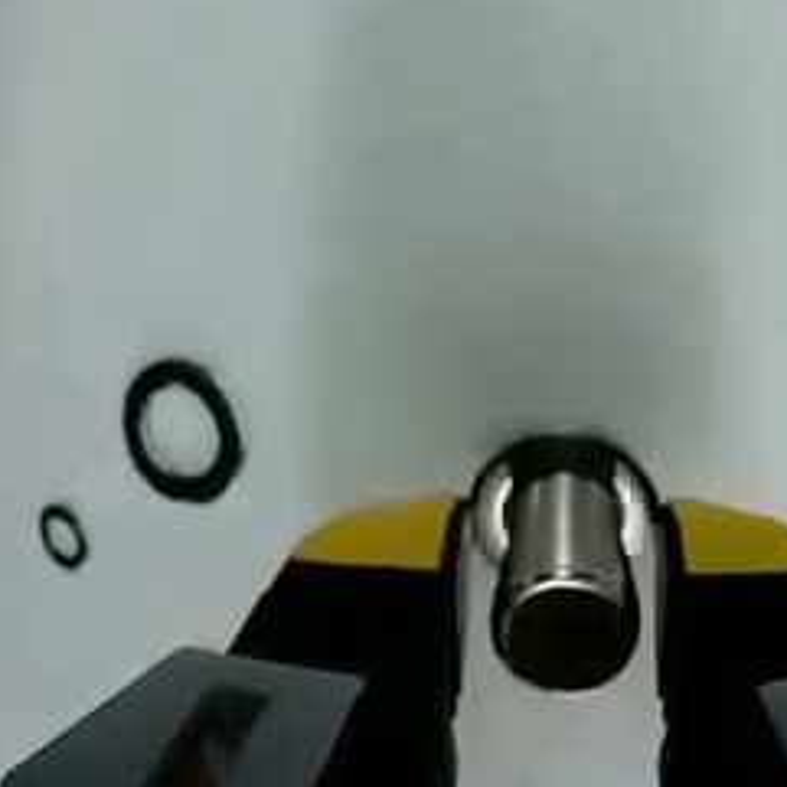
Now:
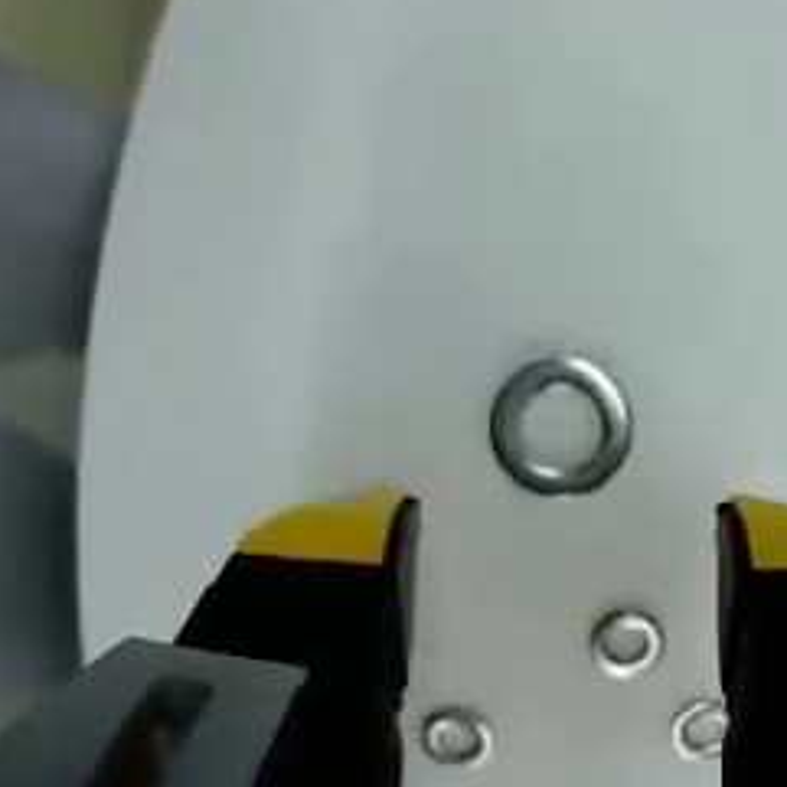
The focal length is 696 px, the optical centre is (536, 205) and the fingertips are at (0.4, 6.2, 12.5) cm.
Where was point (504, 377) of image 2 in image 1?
[133, 378]
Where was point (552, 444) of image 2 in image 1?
[179, 444]
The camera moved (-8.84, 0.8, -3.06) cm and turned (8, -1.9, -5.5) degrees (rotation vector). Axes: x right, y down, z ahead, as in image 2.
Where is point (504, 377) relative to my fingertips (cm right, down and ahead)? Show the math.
In image 1: (133, 378)
Lens distortion: too large to triangulate
Depth by eye ~ 17.1 cm
Right of the camera = (x - centre x) * depth / focal length = (504 - 536) * 17.1 / 696 = -0.8 cm
Down from the camera = (y - centre y) * depth / focal length = (377 - 205) * 17.1 / 696 = 4.2 cm
From the fingertips = (right, down, depth) - fingertips = (-0.8, 4.2, 17.1) - (0.4, 6.2, 12.5) = (-1.2, -2.0, 4.6) cm
If I closed now, would that point be between the fingertips? no
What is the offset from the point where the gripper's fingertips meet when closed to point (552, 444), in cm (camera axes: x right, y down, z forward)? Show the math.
In image 1: (179, 444)
Lens distortion: too large to triangulate
Depth by eye ~ 16.5 cm
Right of the camera ~ 0.4 cm
Down from the camera ~ 5.9 cm
From the fingertips = (right, down, depth) - fingertips = (0.4, 5.9, 16.5) - (0.4, 6.2, 12.5) = (0.0, -0.3, 4.0) cm
If I closed now, would that point be between the fingertips? no
